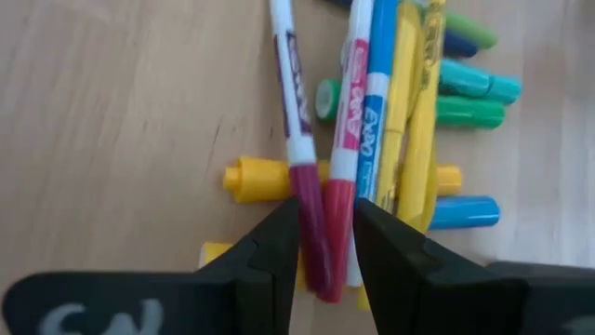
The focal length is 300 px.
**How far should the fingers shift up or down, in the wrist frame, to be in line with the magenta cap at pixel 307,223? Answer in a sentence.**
You need 0.3 centimeters down.

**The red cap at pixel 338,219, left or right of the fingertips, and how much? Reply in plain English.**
For the red cap at pixel 338,219: 0.6 centimeters to the right.

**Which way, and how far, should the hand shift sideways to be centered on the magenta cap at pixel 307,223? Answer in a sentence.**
That's 0.6 centimeters to the left.

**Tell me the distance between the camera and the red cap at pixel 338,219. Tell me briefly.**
About 11.6 centimeters.

